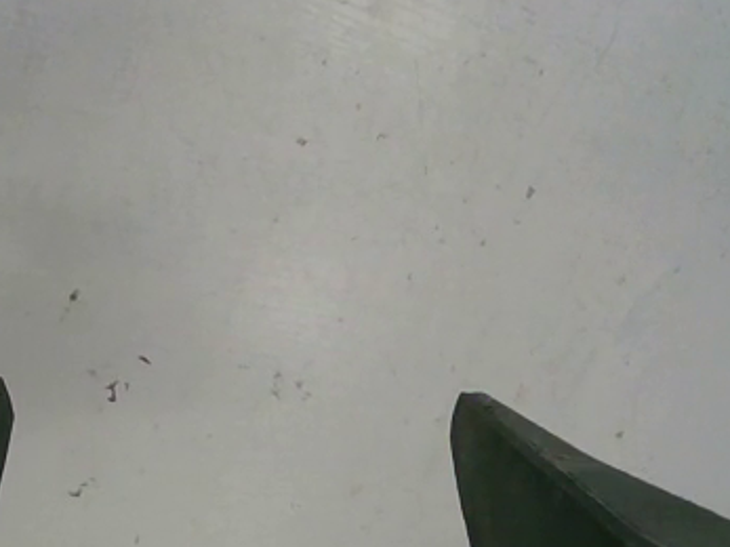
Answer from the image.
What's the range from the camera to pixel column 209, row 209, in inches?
11.3 inches

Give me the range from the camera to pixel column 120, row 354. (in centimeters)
28.8 centimeters

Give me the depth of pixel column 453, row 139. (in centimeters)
34.2 centimeters

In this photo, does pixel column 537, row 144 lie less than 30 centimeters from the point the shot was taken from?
nope

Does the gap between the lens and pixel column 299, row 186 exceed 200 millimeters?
yep

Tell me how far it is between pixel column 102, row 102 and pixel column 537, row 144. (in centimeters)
19.4 centimeters

